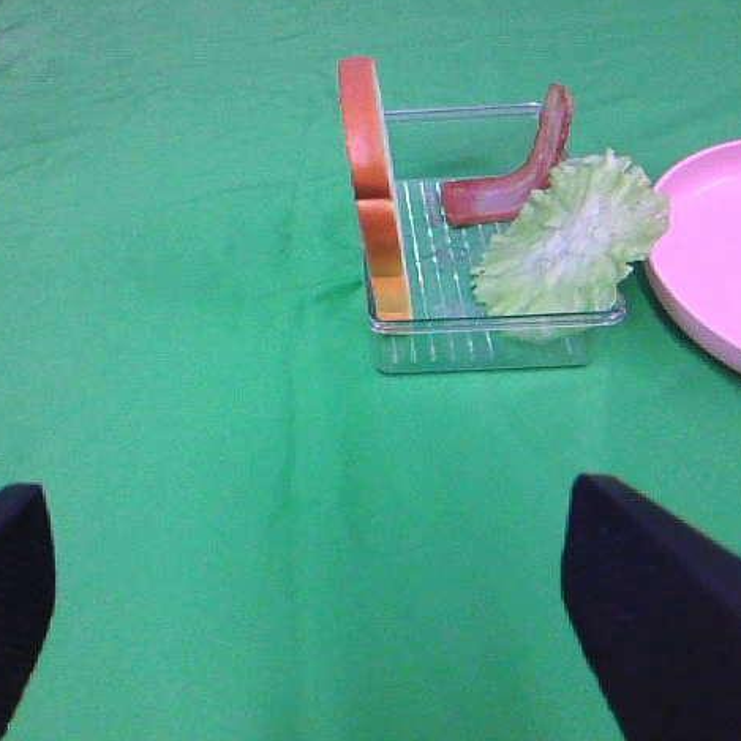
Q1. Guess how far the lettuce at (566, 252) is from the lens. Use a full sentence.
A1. The distance between the lens and the lettuce at (566, 252) is 447 mm.

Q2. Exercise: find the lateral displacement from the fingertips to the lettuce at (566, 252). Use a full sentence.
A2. Relative to the jaws, the side-to-side position of the lettuce at (566, 252) is 154 mm right.

